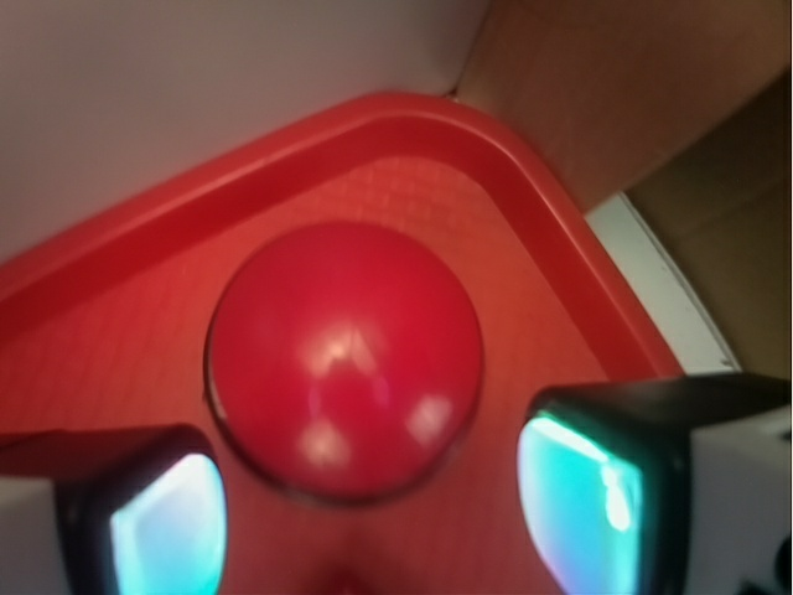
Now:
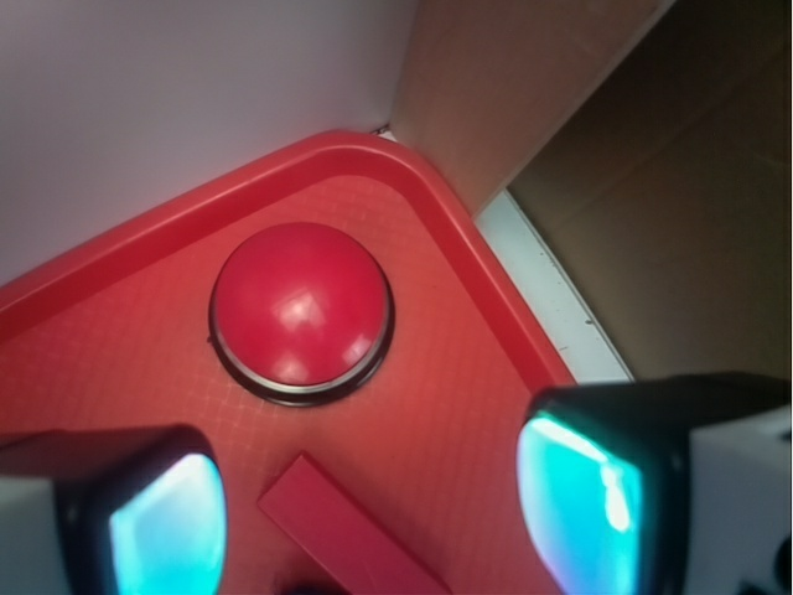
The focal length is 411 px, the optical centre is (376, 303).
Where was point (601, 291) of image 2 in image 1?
[748, 322]
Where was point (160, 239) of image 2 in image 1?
[138, 243]
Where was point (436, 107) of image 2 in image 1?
[545, 52]
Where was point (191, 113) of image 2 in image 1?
[179, 44]
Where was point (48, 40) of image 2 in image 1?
out of view
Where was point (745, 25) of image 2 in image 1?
out of view
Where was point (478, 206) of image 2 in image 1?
[600, 199]
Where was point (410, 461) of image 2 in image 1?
[498, 571]
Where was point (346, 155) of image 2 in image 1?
[404, 126]
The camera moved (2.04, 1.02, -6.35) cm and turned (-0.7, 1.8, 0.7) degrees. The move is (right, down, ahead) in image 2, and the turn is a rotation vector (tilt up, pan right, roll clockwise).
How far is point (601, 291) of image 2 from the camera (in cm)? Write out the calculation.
Match in image 1: (748, 322)
Lens distortion: too large to triangulate
Depth: about 21.7 cm
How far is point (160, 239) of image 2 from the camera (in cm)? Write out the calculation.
Match in image 1: (138, 243)
Lens distortion: small
Without the rotation = (138, 243) rotated by (0.7, -1.8, -0.7) degrees = (119, 240)
Disparity in x = 119 - 160 = -41 px
Pixels from centre = 119 - 376 = -257 px
Depth = (focal length * move right - pixels from centre * move ahead) / disparity = (411 * 2.04 - (-257) * (-6.35)) / (-41) = (838.44 - 1631.95) / (-41) = -793.51 / (-41) = 19.4 cm
